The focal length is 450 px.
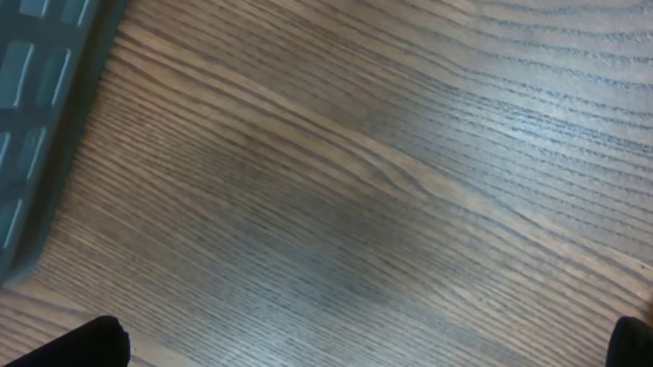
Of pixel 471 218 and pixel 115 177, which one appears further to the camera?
pixel 115 177

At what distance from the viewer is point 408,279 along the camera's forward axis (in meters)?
0.241

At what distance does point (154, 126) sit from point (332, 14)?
113 mm

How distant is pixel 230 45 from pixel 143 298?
5.98 inches

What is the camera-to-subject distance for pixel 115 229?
263 mm

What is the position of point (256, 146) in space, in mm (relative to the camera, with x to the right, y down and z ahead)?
(-37, -20, 244)

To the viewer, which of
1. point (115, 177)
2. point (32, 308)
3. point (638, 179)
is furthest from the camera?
point (32, 308)

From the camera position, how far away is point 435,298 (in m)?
0.240

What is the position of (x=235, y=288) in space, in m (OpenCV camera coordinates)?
(-0.050, 0.059, 0.257)

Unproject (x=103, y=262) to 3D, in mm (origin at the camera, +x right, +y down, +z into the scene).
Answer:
(-128, 45, 268)

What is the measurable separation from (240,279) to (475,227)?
0.132 metres

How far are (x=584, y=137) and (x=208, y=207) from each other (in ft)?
0.660

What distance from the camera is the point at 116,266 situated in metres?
0.267

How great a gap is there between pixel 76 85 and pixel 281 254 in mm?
136

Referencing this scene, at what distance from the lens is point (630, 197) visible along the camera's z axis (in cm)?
21.7

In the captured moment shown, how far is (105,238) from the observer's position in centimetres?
26.5

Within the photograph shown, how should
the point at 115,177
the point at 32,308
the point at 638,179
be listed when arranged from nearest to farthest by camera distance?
the point at 638,179
the point at 115,177
the point at 32,308

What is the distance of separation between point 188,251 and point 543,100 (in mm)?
206

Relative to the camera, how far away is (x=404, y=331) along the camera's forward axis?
24.6 cm

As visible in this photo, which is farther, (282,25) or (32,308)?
(32,308)

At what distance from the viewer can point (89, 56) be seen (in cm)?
23.4

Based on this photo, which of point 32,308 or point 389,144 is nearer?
point 389,144

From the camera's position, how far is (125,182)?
25.8 centimetres
